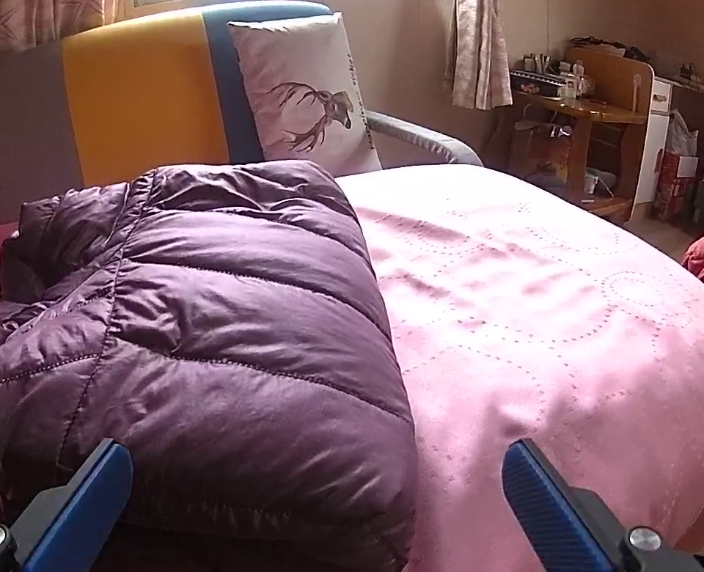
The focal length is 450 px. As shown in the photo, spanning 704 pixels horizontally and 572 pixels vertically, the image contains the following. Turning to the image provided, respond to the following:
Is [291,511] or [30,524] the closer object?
[30,524]

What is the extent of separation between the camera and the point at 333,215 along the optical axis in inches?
12.32

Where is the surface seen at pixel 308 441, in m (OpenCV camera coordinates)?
(-0.015, 0.055, 0.154)

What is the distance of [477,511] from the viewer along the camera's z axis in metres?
0.213

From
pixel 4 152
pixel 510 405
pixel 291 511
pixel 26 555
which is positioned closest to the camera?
pixel 26 555

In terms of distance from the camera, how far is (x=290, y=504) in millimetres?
141

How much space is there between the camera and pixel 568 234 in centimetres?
50.1

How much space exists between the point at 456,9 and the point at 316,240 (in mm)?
1693

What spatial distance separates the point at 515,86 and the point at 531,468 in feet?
6.389

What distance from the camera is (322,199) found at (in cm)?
33.2

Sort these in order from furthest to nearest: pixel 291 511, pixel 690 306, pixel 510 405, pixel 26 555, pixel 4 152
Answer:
pixel 4 152 → pixel 690 306 → pixel 510 405 → pixel 291 511 → pixel 26 555

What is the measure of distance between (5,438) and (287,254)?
0.554 feet

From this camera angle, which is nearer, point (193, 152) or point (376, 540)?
point (376, 540)

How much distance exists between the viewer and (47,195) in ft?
3.098

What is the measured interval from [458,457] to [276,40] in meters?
1.085

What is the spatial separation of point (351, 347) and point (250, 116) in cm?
105.7

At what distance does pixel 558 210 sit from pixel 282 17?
0.970 meters

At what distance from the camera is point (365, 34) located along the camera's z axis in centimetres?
148.8

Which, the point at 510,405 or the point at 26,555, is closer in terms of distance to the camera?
the point at 26,555

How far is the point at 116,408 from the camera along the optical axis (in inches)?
5.71

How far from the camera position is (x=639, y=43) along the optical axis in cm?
213.1

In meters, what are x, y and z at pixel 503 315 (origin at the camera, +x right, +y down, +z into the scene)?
(0.126, 0.023, 0.363)

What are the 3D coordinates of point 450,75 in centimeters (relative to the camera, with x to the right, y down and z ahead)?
(41.3, -85.7, 169.0)
